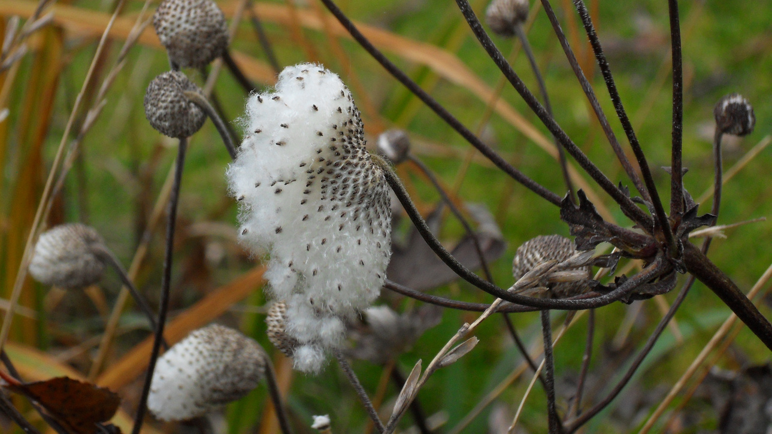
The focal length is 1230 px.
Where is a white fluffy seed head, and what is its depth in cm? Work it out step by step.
Position in the image: (312, 206)
Edges: (294, 66), (320, 366)
Apparent size = √((320 - 294)² + (366 - 66)²) = 301 px
True size ≈ 3.8 cm
Distance from the camera = focal length × true size / apparent size = 1230 × 3.8 / 301 = 15.5 cm
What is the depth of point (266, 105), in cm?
15.6
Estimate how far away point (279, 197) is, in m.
0.154
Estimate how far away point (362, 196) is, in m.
0.155
